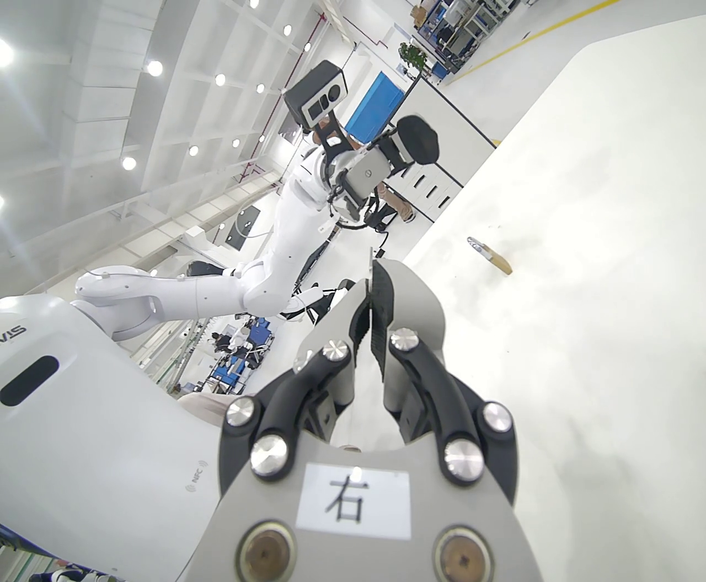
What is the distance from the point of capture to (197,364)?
489.5 centimetres

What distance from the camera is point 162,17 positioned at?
8.469ft

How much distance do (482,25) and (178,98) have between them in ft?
17.149

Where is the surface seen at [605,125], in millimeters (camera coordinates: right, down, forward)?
(309, -190, 301)

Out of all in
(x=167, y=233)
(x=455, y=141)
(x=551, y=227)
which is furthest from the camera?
(x=167, y=233)

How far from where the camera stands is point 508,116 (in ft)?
7.860

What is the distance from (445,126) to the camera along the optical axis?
185.1cm

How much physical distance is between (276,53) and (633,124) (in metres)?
6.384

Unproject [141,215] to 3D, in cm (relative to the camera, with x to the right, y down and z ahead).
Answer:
(-378.0, -109.6, 436.5)

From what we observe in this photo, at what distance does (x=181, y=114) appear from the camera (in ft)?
12.541

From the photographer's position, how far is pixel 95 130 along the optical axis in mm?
2793

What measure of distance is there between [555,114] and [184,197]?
20.394 feet

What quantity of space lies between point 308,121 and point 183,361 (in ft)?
19.320

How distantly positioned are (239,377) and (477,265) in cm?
550.7

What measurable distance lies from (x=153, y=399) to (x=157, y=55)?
4.342m

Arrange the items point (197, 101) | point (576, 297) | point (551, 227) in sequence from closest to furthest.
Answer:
point (576, 297) < point (551, 227) < point (197, 101)

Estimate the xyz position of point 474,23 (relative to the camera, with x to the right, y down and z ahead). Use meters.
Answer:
(2.123, -4.593, 4.394)

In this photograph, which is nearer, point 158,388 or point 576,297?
point 576,297

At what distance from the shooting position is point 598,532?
139 millimetres

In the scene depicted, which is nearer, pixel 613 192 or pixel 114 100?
pixel 613 192

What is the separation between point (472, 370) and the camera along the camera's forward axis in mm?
305

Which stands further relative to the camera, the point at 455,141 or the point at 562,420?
the point at 455,141

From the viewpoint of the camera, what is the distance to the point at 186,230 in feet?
16.709
